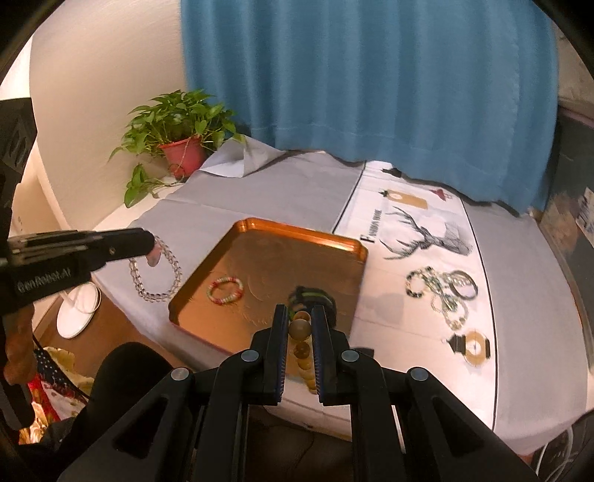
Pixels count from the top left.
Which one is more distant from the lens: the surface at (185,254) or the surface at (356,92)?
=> The surface at (356,92) is the farther one.
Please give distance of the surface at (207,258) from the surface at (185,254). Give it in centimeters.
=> Straight line: 7.1 cm.
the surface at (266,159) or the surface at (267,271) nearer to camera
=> The surface at (267,271), I think.
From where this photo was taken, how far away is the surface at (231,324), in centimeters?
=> The depth is 29.3 cm.
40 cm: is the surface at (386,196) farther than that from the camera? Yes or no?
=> Yes
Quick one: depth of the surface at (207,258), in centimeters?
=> The surface at (207,258) sits about 36.8 cm away.
